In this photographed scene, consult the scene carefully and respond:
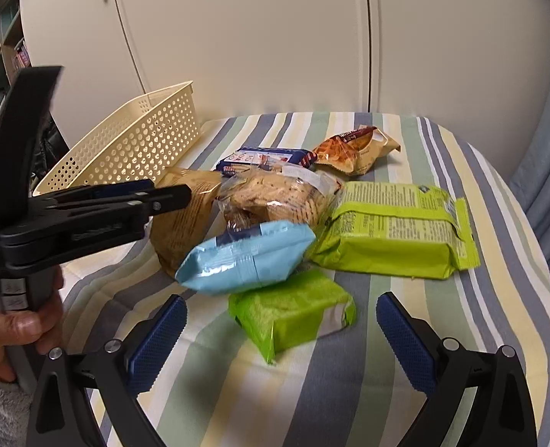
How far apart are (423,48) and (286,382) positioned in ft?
1.51

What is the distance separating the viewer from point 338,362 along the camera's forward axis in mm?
114

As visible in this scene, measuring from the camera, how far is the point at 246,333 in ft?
0.46

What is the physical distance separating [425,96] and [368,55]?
0.12 meters

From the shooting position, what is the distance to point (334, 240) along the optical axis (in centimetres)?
18.0

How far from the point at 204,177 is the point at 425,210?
190 millimetres

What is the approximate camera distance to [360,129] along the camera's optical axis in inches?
10.17

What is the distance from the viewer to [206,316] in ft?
0.51

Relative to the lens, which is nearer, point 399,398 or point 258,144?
point 399,398

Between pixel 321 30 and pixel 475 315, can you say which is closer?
pixel 475 315

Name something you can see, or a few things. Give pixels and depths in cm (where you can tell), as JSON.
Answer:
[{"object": "brown snack bag", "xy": [186, 212]}, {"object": "small lime-green pack", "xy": [294, 313], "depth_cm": 12.3}, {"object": "light blue bag", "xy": [248, 259], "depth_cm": 12.2}, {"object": "basket", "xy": [136, 143], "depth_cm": 26.5}, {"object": "large lime-green pack", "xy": [393, 228], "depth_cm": 16.3}]

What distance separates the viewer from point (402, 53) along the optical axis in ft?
0.88

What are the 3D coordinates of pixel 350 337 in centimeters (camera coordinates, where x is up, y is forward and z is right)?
(-7.3, 13.4, 4.8)

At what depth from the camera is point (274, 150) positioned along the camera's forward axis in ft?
0.90

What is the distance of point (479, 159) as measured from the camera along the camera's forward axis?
0.27 metres

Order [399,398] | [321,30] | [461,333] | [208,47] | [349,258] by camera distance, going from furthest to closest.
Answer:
[208,47] > [321,30] > [349,258] > [461,333] > [399,398]

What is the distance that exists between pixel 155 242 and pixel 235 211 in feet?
0.27

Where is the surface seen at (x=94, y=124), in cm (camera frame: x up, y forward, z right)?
(27.7, 47.0, -50.4)
